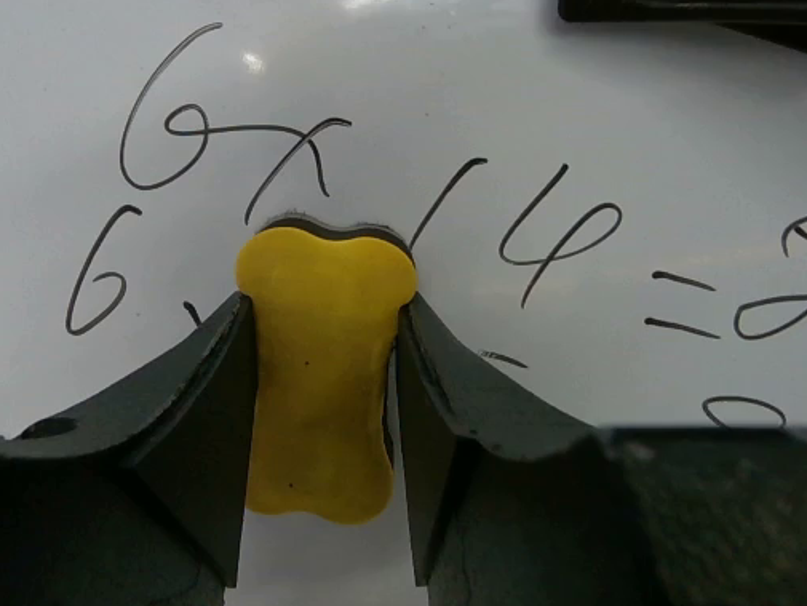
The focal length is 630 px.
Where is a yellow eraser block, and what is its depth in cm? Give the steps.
Location: (323, 387)
Edges: (298, 510), (331, 228)
Size in pixels = sqrt((331 - 298)^2 + (510 - 228)^2) = 284 px
Physical size ≈ 6.3 cm
Distance = focal length * physical size / size in pixels = 630 * 6.3 / 284 = 14.0 cm
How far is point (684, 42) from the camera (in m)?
0.134
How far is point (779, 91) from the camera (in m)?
0.136
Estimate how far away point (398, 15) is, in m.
0.136
